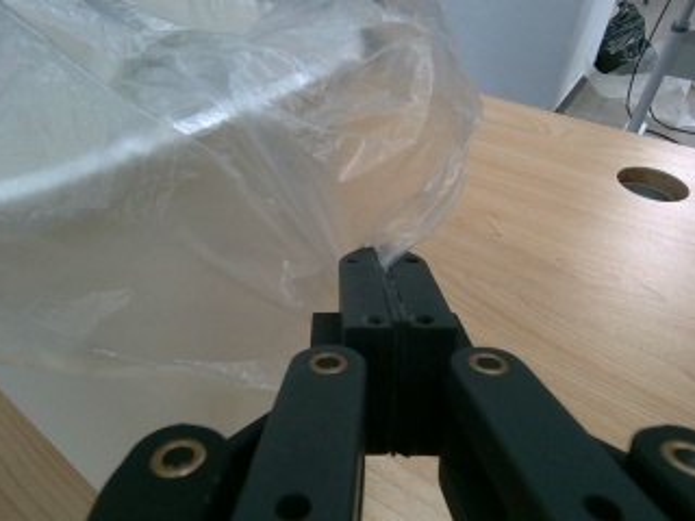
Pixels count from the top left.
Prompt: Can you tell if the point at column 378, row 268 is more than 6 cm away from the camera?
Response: Yes.

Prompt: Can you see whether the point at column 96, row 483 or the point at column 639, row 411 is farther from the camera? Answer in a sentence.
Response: It's the point at column 639, row 411.

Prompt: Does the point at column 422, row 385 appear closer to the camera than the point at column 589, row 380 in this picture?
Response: Yes.

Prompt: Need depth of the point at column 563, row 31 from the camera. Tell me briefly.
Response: Looks like 157 cm.

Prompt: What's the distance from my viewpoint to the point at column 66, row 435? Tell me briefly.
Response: Looks like 20 cm.

